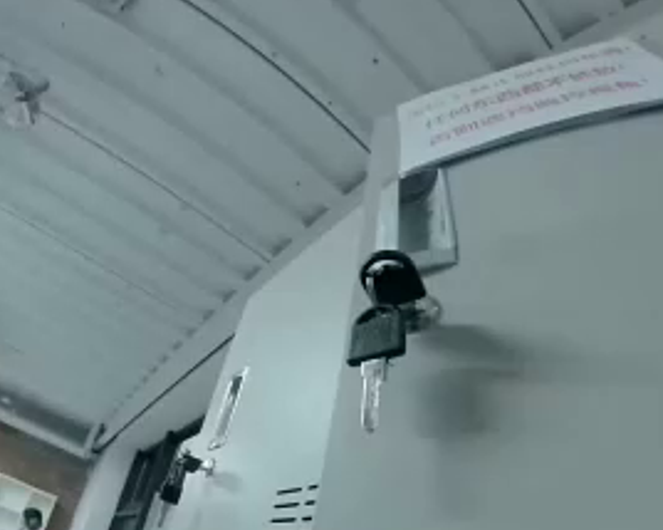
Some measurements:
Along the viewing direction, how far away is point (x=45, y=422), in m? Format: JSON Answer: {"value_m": 3.31}
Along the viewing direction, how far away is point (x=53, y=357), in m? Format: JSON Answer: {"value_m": 2.77}
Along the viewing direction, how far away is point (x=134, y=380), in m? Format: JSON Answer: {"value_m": 2.90}
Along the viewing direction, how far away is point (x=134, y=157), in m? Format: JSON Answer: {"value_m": 1.62}
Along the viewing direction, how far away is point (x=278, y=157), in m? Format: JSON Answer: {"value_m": 1.59}
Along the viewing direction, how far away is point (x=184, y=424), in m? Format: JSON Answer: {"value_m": 2.78}
